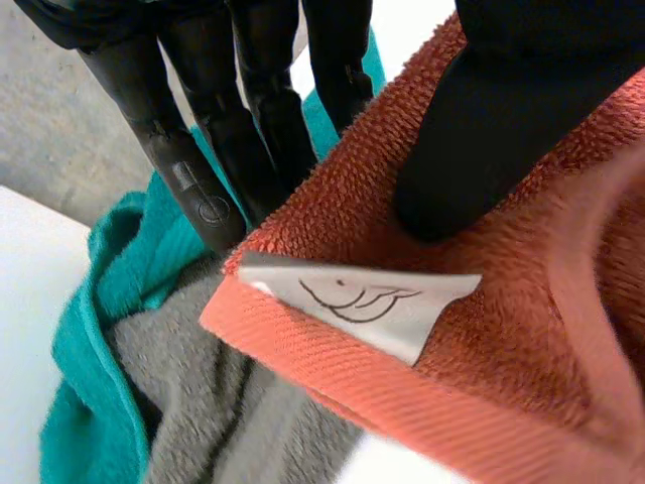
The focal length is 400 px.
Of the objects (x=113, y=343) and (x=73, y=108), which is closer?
(x=113, y=343)

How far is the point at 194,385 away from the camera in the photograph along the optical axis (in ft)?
0.593

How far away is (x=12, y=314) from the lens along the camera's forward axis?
1.059 feet

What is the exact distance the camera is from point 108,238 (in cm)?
23.9

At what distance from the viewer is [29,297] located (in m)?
0.349

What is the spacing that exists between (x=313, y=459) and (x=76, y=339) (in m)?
0.160

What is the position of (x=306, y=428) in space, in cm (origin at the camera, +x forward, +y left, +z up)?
(15.4, 0.6, -7.2)

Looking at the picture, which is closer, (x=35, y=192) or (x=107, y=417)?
(x=107, y=417)

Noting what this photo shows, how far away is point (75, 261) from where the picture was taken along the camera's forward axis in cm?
43.3

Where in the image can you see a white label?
(364,297)

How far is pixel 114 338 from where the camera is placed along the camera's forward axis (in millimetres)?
218

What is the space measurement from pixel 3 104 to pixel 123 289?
0.383 m

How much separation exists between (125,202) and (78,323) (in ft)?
0.270

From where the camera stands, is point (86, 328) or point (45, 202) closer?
point (86, 328)

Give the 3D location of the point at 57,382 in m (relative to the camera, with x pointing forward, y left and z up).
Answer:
(0.297, 0.201, -0.104)

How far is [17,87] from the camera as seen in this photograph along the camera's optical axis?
438 millimetres

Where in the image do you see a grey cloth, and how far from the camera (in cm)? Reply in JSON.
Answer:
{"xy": [222, 404], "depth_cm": 18.1}

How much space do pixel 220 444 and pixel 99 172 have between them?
44.5cm

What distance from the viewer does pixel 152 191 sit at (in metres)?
0.231
